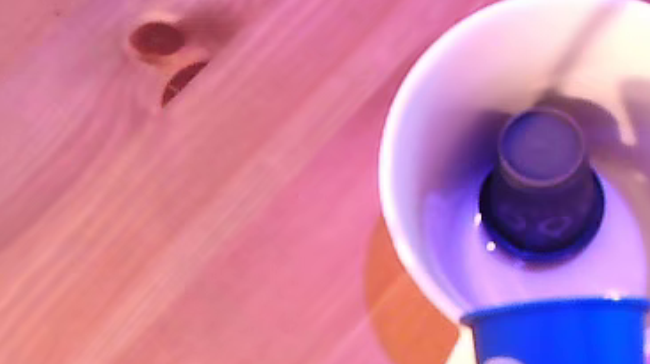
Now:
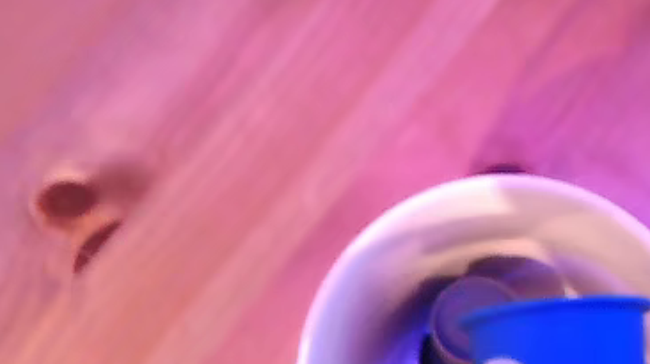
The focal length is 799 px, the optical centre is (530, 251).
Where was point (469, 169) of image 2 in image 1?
hidden
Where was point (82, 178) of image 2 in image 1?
[173, 20]
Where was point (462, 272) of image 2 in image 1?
[532, 105]
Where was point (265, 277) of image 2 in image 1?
[337, 123]
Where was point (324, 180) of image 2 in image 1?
[397, 37]
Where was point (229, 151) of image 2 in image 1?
[310, 5]
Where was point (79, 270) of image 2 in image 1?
[165, 103]
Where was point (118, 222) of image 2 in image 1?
[203, 62]
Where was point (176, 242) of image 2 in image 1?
[257, 84]
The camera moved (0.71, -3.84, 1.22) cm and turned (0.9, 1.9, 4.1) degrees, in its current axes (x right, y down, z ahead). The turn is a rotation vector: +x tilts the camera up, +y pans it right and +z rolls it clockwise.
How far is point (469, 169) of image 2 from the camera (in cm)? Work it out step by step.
In image 1: hidden, so can't triangulate
Depth by eye ≈ 24.1 cm
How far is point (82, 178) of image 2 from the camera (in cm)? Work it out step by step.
In image 1: (173, 20)
Lens distortion: small
With the camera's turn undone = (173, 20) rotated by (-0.9, -1.9, -4.1) degrees = (127, 57)
Parallax in y = 57 - 178 = -121 px
Pixels from centre = 57 - 251 = -194 px
Depth = (focal length · move down - pixels from centre · move ahead) / parallax = (799 · (-3.84) - (-194) · 1.22) / (-121) = (-3068.16 - (-236.68)) / (-121) = -2831.48 / (-121) = 23.4 cm
